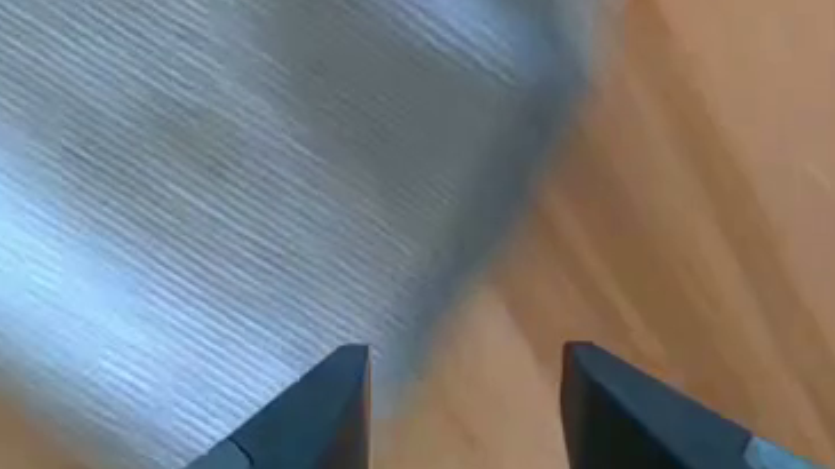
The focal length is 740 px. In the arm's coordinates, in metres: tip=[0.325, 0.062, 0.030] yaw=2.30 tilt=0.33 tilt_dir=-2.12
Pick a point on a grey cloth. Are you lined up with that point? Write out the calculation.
Grey cloth: at (129, 83)
Spot straight below the gripper: (468, 329)
Gap right in the image ~ -0.070 m
Gap up in the image ~ 0.049 m
Image right, in the arm's axes = (cos(yaw), sin(yaw)) = (cos(2.30), sin(2.30)) = (-0.666, 0.746)
Image up, in the arm's axes = (-sin(yaw), cos(yaw)) = (-0.746, -0.666)
Move = gap right * image right + gap up * image up = -0.070 * (-0.666, 0.746) + 0.049 * (-0.746, -0.666) = (0.010, -0.085) m
New position = tip + move = (0.325, 0.062) + (0.010, -0.085) = (0.335, -0.023) m
Length of the move = sqrt(0.010**2 + (-0.085)**2) = 0.086 m
Lined up (within 0.02 m)? 0.086 >= 0.02, so no
